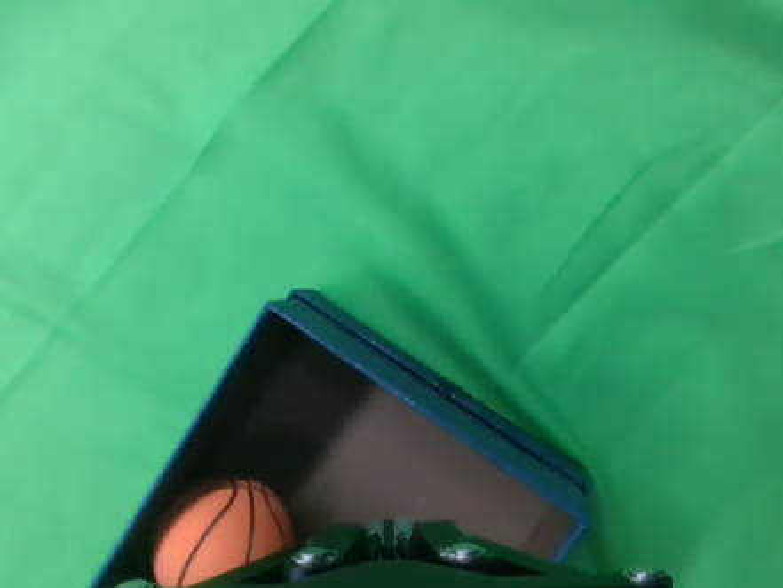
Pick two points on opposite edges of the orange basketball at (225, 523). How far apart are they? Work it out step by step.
True size: about 5.6 cm
Edge pixels: (153, 551), (282, 502)
Size in the image = sqrt((282 - 153)^2 + (551 - 502)^2) = 138 px
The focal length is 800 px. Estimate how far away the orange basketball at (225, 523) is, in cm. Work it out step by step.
Distance = focal length * true size / size in the image = 800 * 5.6 / 138 = 32.5 cm
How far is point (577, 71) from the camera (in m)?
0.363
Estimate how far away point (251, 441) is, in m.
0.384
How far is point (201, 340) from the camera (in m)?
0.390
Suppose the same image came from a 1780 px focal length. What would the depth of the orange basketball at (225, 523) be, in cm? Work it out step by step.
Distance = focal length * true size / size in the image = 1780 * 5.6 / 138 = 72.2 cm
